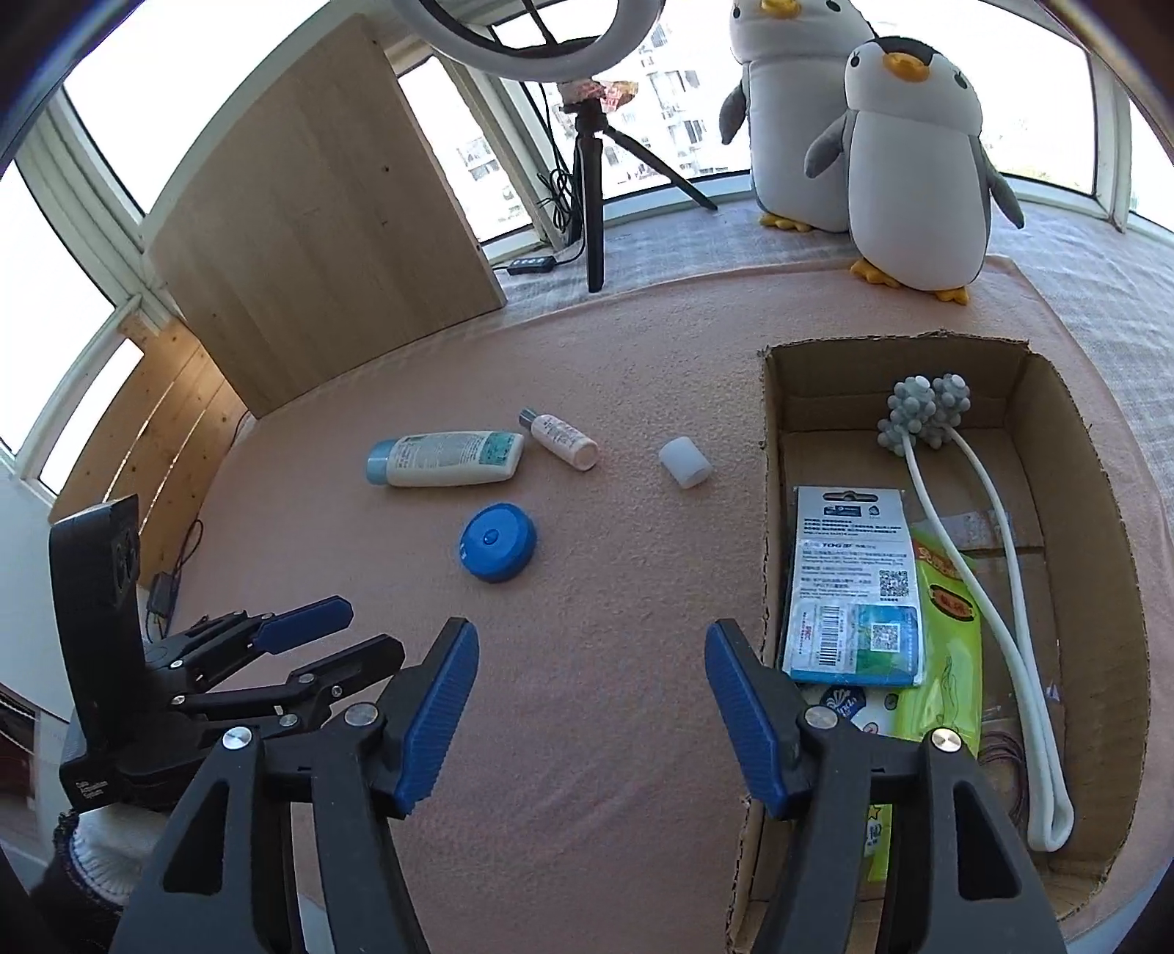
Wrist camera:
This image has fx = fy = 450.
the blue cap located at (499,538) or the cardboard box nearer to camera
the cardboard box

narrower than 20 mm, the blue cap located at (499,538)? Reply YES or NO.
NO

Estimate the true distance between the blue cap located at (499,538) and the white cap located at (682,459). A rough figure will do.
118 mm

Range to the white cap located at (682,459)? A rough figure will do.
253 mm

